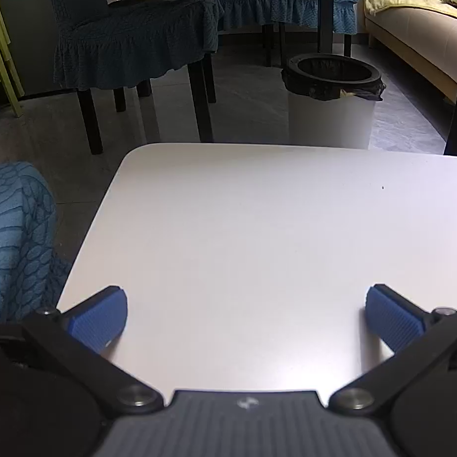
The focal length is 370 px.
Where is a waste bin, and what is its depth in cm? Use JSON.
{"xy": [332, 91], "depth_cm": 71.6}
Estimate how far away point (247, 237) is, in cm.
18.6
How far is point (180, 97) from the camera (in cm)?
142.1
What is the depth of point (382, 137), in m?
1.092
